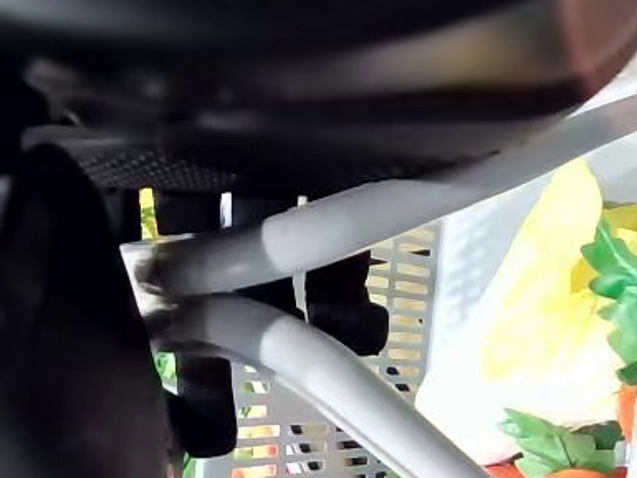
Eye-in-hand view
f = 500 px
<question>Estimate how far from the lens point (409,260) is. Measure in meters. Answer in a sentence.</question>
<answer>The range from the camera to point (409,260) is 0.360 meters.</answer>
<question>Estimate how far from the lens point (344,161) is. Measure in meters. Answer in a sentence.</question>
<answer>The range from the camera to point (344,161) is 0.070 meters.</answer>
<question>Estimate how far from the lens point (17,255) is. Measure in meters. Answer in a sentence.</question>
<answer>The range from the camera to point (17,255) is 0.049 meters.</answer>
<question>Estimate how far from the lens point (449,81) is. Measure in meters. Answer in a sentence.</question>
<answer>The range from the camera to point (449,81) is 0.057 meters.</answer>
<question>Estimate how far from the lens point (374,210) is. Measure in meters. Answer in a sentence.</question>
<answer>The range from the camera to point (374,210) is 0.078 meters.</answer>
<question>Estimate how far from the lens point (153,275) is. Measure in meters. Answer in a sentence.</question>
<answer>The range from the camera to point (153,275) is 0.082 meters.</answer>
